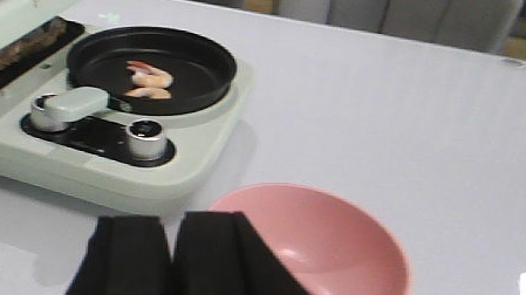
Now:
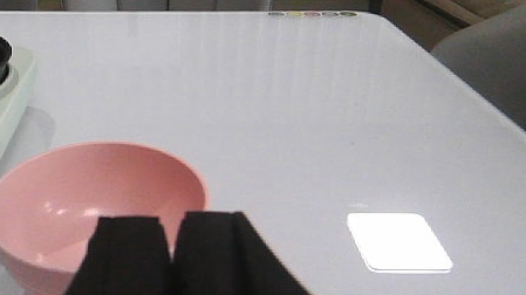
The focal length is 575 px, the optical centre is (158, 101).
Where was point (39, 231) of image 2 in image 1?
hidden
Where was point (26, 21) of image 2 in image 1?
[246, 24]
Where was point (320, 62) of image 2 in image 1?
out of view
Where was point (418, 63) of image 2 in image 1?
out of view
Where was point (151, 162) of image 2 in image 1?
[354, 219]
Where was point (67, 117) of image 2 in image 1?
[271, 137]
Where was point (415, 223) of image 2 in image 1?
out of view
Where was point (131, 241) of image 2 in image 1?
on the gripper
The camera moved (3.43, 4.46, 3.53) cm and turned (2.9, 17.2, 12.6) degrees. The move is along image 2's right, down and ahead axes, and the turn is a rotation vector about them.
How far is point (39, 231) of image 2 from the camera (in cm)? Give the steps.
Same point in image 1: hidden, so can't triangulate
Depth ≈ 37.4 cm
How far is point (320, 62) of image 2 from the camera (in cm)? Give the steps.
Same point in image 1: out of view, so can't triangulate
Depth ≈ 70.7 cm
